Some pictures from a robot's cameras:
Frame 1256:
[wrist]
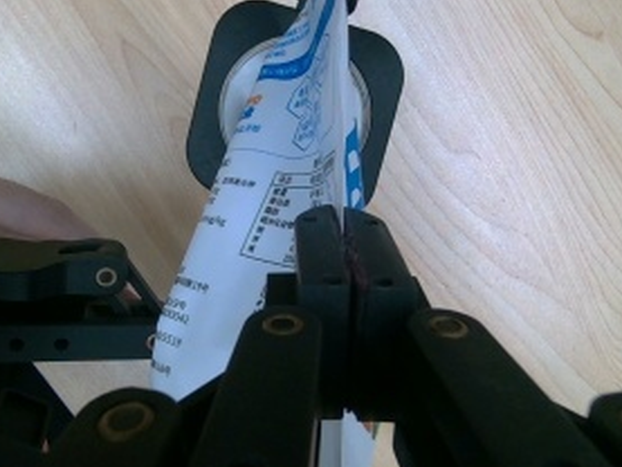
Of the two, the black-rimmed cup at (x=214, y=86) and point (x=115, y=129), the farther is point (x=115, y=129).
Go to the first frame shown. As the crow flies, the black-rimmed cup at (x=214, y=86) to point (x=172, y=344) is 3.8 in.
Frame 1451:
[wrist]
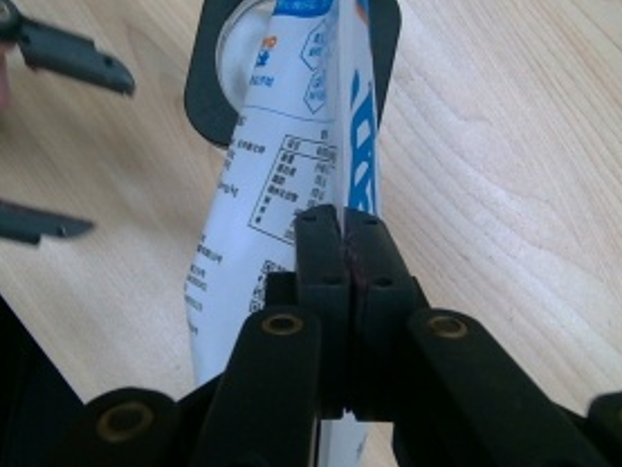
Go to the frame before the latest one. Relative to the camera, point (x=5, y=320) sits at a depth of 4.6 in.
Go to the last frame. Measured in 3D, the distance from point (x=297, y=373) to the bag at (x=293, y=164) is 2.5 in.
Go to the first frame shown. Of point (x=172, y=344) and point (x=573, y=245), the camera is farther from point (x=573, y=245).
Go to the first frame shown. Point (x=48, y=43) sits 9.6 in from the camera.
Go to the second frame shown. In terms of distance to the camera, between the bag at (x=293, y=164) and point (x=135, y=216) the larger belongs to point (x=135, y=216).
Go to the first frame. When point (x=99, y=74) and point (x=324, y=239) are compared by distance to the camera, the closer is point (x=324, y=239).
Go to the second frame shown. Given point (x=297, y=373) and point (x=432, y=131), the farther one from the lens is point (x=432, y=131).
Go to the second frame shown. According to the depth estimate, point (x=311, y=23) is 4.7 in from the camera.
